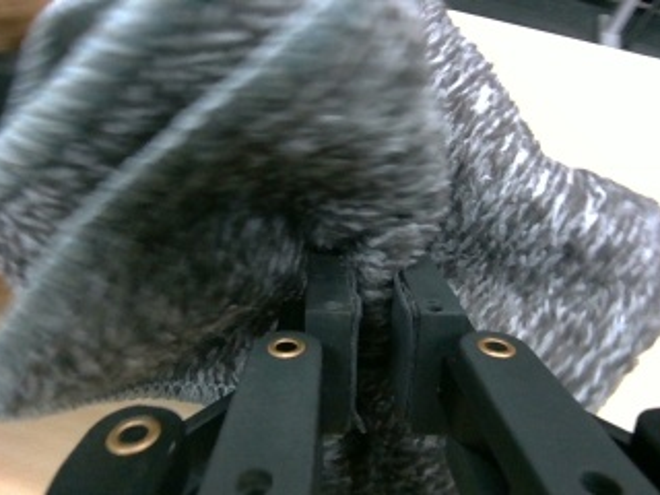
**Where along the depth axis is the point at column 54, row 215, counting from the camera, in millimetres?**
82 millimetres

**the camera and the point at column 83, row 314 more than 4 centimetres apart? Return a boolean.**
True

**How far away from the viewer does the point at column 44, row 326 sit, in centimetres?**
8.8 centimetres

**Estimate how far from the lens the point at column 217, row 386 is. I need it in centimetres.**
11.6 centimetres

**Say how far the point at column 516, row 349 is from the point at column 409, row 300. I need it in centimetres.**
2.0 centimetres

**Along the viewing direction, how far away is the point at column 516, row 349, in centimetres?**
7.2 centimetres

